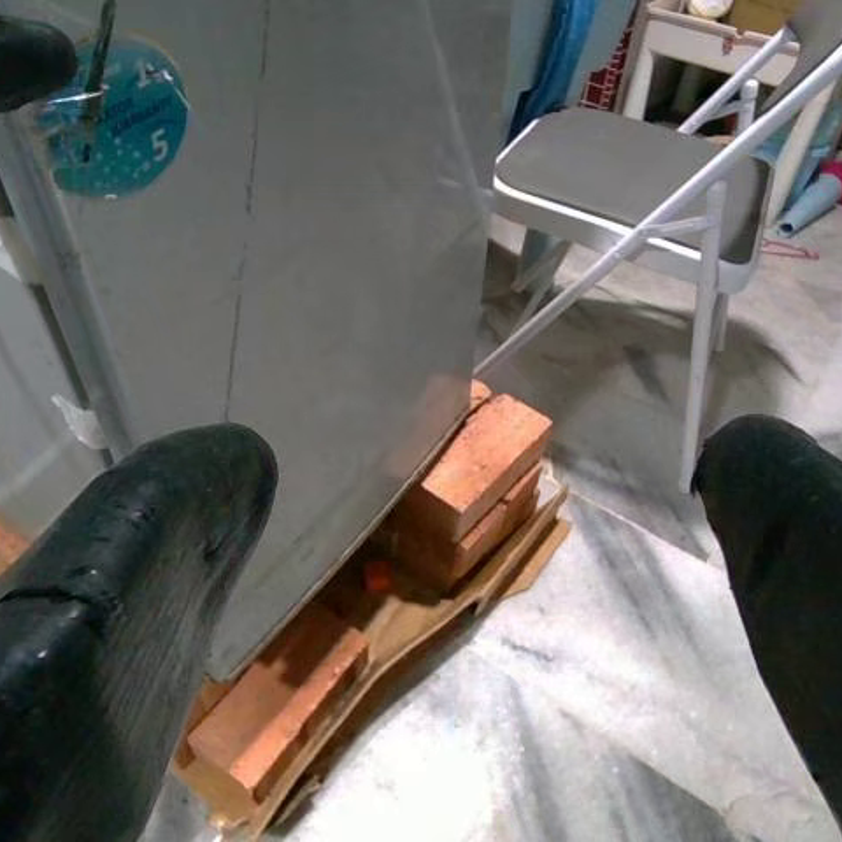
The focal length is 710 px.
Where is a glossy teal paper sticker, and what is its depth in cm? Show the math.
Location: (125, 118)
Edge pixels: (74, 191), (159, 50)
Span in pixels = sqrt((159 - 74)**2 + (191 - 50)**2) = 165 px
Real span ~ 7.5 cm
Depth = focal length * real span / span in pixels = 710 * 7.5 / 165 = 32.3 cm
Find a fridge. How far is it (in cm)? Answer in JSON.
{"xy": [341, 262], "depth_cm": 51.4}
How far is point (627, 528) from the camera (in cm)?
102.8
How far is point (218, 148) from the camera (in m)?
0.371
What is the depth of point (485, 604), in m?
0.913
